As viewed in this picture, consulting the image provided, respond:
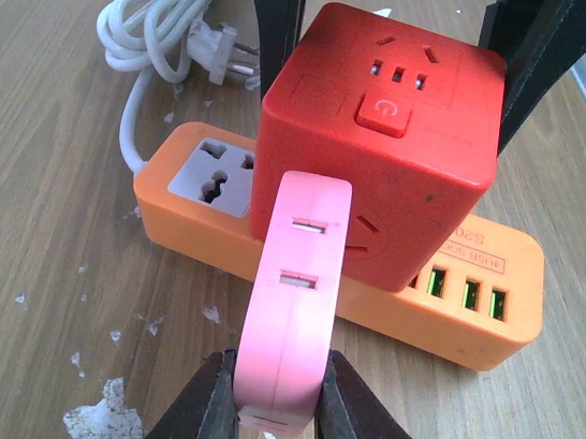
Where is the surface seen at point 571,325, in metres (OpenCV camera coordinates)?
(0.122, 0.047, 0.188)

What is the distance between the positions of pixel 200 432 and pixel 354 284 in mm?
95

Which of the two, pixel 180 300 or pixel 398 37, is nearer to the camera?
pixel 398 37

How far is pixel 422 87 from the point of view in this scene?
0.378 ft

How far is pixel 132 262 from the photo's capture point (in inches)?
7.76

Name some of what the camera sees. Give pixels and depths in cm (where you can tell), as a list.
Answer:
- orange strip [469,320]: 14.5 cm
- red cube [383,116]: 10.3 cm
- white cable [130,110]
- pink plug [292,288]: 8.9 cm

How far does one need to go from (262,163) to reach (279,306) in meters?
0.04

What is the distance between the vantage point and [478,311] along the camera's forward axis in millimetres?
147

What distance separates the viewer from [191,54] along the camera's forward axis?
250mm

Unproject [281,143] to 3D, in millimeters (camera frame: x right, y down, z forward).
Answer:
(-3, -19, 107)

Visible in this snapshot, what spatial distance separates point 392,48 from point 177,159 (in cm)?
9.3

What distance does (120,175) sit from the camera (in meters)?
0.23

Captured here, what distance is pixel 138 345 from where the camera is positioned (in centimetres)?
17.5

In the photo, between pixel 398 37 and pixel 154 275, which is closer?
pixel 398 37

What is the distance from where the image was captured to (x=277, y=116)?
0.337 ft

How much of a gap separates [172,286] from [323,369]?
0.409ft

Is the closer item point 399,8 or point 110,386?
point 110,386

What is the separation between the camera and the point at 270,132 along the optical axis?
0.11 metres
